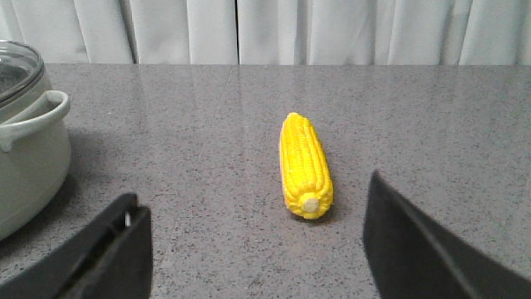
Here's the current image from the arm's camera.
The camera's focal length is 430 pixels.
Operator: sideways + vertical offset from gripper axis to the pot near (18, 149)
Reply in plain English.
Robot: Move the gripper 0.202 m left and 0.100 m down.
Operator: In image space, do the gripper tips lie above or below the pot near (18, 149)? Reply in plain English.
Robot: The gripper tips appear below the pot near (18, 149) in the photo.
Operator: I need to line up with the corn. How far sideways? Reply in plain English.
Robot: 0.050 m right, more or less.
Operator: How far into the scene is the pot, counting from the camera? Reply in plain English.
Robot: The pot sits about 0.378 m away.
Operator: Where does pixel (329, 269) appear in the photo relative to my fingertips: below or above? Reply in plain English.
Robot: In the photo, pixel (329, 269) is below the fingertips.
